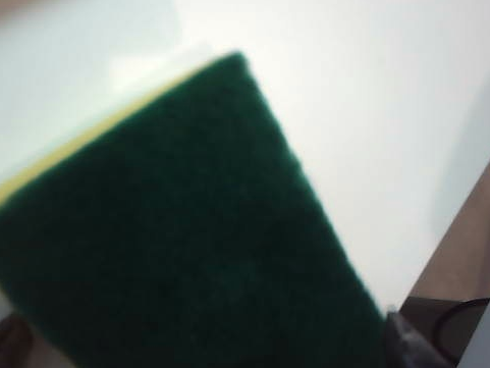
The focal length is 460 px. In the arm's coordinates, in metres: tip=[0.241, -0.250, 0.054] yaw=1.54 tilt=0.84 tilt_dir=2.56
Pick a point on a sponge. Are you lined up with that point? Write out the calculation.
Sponge: pixel (172, 254)
Where the gripper would land if lowered straight down: (157, 308)
Gap right in the picture ≈ 0.003 m
Gap up in the picture ≈ 0.013 m
Picture right, in the arm's axes = (cos(yaw), sin(yaw)) = (cos(1.54), sin(1.54)) = (0.031, 1.000)
Picture up, in the arm's axes = (-sin(yaw), cos(yaw)) = (-1.000, 0.031)
Move = gap right × picture right + gap up × picture up = 0.003 × (0.031, 1.000) + 0.013 × (-1.000, 0.031) = (-0.013, 0.003) m
Target = tip + move = (0.241, -0.250) + (-0.013, 0.003) = (0.228, -0.247) m
Length of the move = √((-0.013)² + 0.003²) = 0.013 m
Lined up (within 0.02 m)? 0.013 < 0.02, so yes
